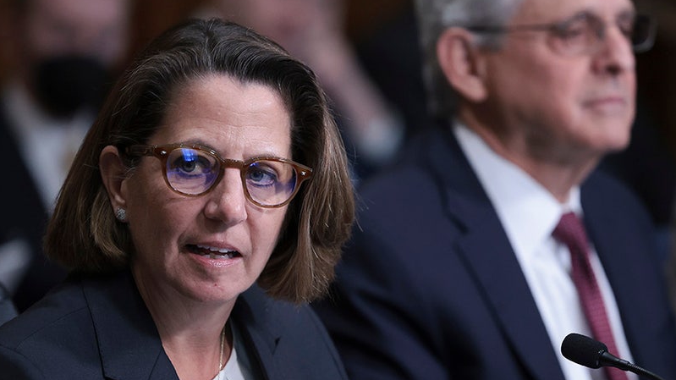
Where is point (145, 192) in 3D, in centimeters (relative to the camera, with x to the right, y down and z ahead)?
(-22, 0, 275)

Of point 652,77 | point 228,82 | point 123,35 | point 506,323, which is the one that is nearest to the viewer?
point 228,82

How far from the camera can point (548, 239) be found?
4119 millimetres

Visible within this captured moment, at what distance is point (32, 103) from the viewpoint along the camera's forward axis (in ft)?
22.8

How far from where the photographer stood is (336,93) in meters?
7.91

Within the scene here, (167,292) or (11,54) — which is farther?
(11,54)

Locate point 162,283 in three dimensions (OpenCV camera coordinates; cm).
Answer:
(-20, 11, 283)

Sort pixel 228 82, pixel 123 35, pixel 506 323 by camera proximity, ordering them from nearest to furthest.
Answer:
pixel 228 82
pixel 506 323
pixel 123 35

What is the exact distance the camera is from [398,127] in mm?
8031

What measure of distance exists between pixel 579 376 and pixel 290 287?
1000mm

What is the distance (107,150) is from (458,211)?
1.23m

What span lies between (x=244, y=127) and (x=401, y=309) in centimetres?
98

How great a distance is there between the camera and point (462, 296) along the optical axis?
12.2 ft

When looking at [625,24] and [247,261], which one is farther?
[625,24]

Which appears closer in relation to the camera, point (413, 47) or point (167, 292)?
point (167, 292)

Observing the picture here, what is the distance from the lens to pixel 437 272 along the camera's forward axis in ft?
12.3

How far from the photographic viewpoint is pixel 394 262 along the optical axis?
146 inches

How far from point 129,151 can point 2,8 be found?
4.99 metres

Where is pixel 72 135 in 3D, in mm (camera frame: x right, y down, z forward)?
(-765, -156, 7000)

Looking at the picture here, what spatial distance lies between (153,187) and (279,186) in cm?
15

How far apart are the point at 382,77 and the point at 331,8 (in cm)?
31

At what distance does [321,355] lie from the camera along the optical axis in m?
3.22

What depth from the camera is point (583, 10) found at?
160 inches
